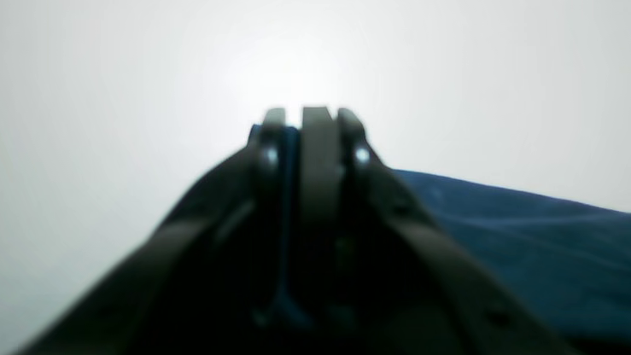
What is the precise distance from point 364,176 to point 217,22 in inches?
5.94

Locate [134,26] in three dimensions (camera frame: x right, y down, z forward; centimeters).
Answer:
(-8.4, -7.0, 21.1)

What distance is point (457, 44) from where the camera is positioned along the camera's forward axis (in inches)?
9.10

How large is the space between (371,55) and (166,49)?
0.096 m

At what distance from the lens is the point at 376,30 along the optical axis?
0.228m

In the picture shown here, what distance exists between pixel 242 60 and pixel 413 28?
0.087m

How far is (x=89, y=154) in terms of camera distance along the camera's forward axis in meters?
0.189

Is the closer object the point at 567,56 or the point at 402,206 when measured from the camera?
the point at 402,206

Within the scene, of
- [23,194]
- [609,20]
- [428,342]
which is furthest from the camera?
[609,20]

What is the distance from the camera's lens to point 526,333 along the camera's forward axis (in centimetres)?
6.2

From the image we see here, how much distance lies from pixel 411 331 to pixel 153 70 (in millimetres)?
172

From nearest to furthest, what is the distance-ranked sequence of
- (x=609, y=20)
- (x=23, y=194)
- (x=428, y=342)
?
(x=428, y=342), (x=23, y=194), (x=609, y=20)

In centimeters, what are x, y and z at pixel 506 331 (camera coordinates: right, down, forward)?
(2.5, 2.0, 6.1)

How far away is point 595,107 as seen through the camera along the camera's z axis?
0.757ft

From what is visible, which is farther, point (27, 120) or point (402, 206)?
point (27, 120)

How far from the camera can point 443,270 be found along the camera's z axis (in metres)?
0.073

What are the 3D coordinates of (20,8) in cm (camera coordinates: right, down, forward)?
(-13.6, -7.8, 20.7)

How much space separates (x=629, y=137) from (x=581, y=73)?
39 millimetres

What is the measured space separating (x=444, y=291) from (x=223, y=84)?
163 millimetres

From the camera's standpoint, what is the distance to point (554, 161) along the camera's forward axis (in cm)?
21.7

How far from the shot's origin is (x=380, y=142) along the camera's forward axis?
20.8cm

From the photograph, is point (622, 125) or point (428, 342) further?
point (622, 125)

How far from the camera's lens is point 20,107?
19.2 centimetres
